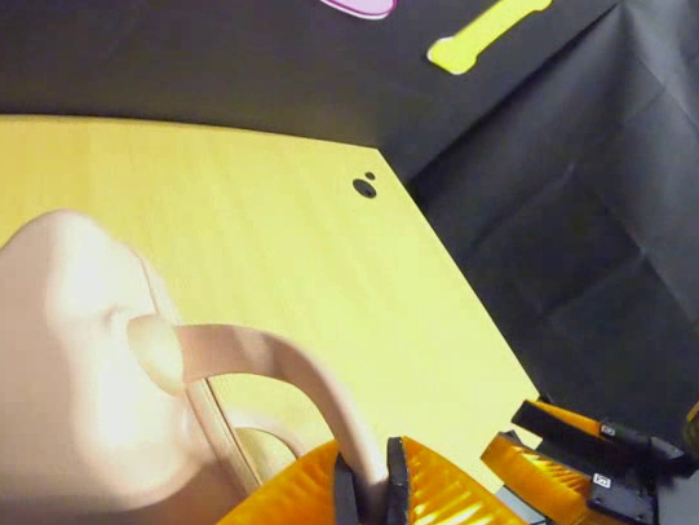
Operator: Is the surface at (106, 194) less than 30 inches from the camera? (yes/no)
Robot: yes
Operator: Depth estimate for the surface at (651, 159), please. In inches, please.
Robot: 33.3 inches
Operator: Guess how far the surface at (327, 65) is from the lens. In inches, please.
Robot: 23.6 inches
